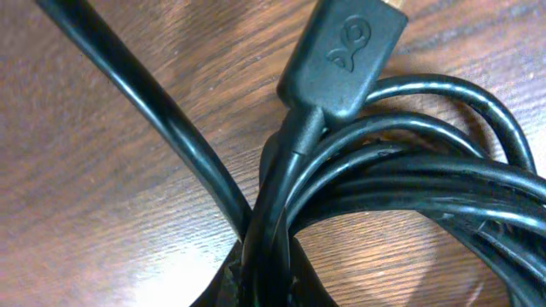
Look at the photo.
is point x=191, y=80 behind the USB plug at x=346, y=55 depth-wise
yes
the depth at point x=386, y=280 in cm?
10.7 cm
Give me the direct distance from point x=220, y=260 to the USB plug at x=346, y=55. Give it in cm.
9.8 cm
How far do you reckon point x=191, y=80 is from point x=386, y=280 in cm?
10.8 cm
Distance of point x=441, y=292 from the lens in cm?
10.4 cm
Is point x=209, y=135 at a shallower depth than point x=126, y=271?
yes
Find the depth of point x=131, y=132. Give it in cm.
11.4 cm
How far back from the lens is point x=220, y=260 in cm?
12.0 cm
